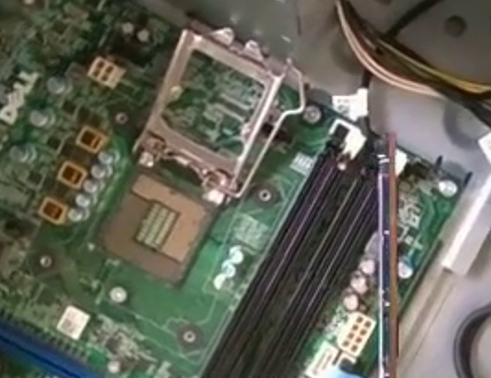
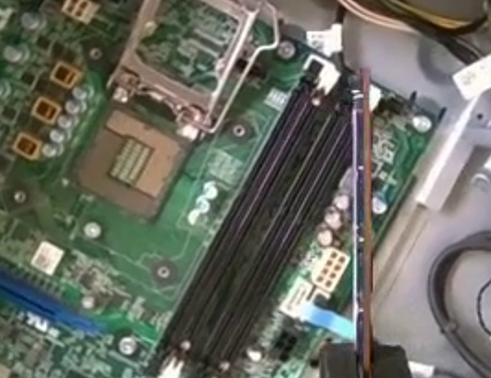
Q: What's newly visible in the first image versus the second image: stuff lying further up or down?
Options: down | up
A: up
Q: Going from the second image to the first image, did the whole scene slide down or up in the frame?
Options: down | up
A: down
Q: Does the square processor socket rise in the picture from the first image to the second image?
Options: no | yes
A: yes
